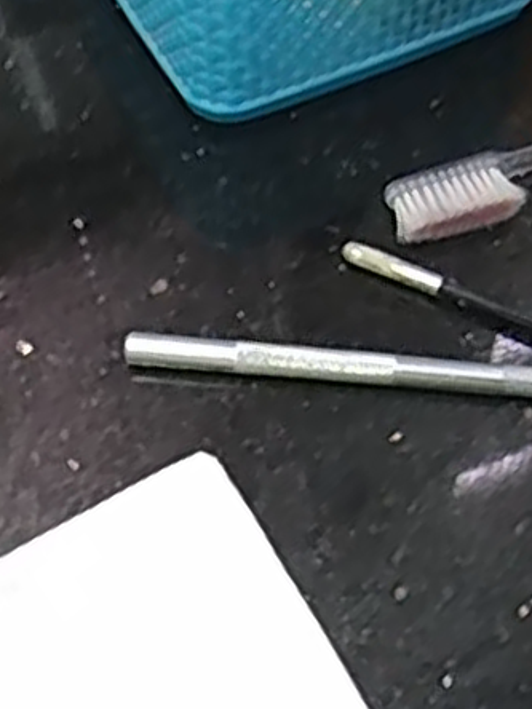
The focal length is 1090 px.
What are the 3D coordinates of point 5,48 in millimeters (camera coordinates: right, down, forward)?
(-81, -96, 342)

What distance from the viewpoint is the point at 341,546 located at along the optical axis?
26.0 cm

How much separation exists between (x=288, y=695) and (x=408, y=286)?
110 mm

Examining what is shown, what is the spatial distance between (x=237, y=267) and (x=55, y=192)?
0.06m

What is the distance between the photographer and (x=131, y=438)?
275 mm

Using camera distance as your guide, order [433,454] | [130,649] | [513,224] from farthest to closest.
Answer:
[513,224], [433,454], [130,649]

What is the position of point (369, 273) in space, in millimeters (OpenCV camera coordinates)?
(29, -22, 297)

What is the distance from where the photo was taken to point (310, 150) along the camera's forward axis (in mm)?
321

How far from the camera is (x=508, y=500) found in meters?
0.27

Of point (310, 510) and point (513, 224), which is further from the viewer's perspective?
point (513, 224)

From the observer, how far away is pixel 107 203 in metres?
0.31

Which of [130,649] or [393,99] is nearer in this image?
[130,649]

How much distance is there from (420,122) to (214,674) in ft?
0.57

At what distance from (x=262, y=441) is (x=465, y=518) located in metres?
0.05

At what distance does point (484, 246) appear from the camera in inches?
11.90

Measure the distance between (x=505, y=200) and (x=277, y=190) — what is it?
0.07 metres

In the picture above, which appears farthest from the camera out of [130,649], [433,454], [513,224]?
[513,224]

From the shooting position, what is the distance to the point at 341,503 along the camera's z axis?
0.871 ft

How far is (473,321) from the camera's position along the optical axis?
29.1 centimetres

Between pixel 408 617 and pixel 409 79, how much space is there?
0.551 ft

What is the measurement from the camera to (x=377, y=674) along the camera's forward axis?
0.25 meters

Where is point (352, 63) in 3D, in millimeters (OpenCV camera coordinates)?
(26, -89, 325)
